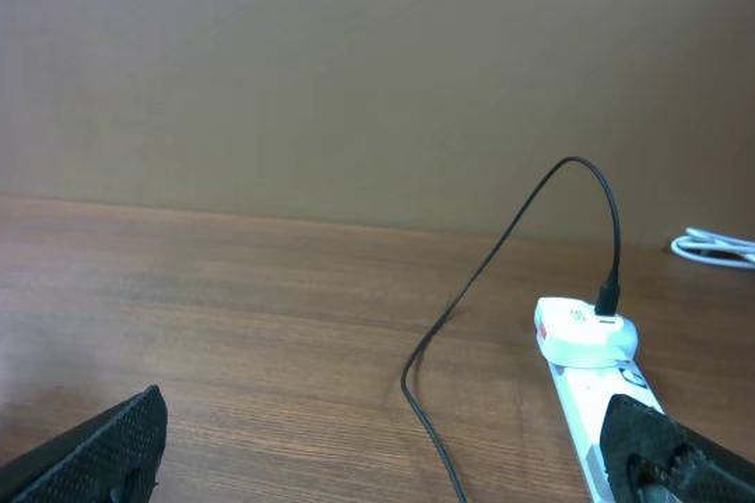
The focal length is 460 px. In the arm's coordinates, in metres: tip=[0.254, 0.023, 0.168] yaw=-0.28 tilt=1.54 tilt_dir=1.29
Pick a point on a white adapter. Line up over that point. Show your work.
White adapter: at (586, 341)
Spot straight below the gripper: below the picture
Error right in the picture: about 0.154 m
Error up in the picture: about 0.200 m
Picture right, in the arm's axes = (cos(yaw), sin(yaw)) = (cos(-0.28), sin(-0.28)) = (0.961, -0.276)
Picture up, in the arm's axes = (-sin(yaw), cos(yaw)) = (0.276, 0.961)
Move = error right * picture right + error up * picture up = 0.154 * (0.961, -0.276) + 0.200 * (0.276, 0.961) = (0.203, 0.150) m
Target = tip + move = (0.254, 0.023) + (0.203, 0.150) = (0.457, 0.173) m
Length of the move = sqrt(0.203^2 + 0.150^2) = 0.252 m
Already lined up (within 0.02 m)? 0.252 >= 0.02, so no
